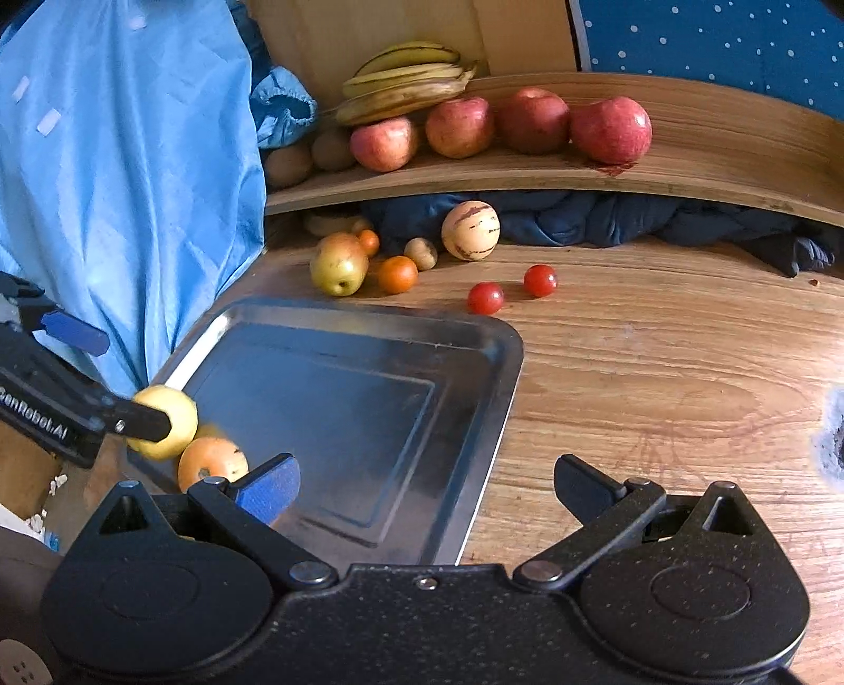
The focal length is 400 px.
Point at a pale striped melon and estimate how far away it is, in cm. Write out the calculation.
Position in the image: (471, 231)
Edges: (441, 231), (500, 231)
Size in the image = 500 − 441 = 59 px
Physical size ≈ 4.7 cm
Depth = focal length × physical size / size in the image = 400 × 4.7 / 59 = 31.9 cm
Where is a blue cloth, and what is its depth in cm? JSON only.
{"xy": [132, 185], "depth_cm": 28.5}
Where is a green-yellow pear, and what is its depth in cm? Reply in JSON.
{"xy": [341, 266], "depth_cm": 30.6}
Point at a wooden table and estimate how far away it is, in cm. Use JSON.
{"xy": [660, 369], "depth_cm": 20.9}
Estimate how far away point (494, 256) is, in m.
0.32
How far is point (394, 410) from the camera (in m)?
0.24
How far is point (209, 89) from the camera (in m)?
0.32
